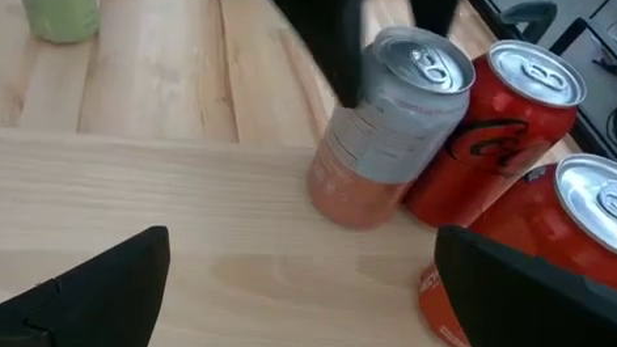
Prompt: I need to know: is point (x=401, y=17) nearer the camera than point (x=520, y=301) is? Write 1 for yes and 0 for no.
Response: 0

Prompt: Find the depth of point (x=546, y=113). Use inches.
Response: About 9.1 inches

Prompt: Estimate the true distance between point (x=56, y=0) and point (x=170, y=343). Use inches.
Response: About 12.9 inches

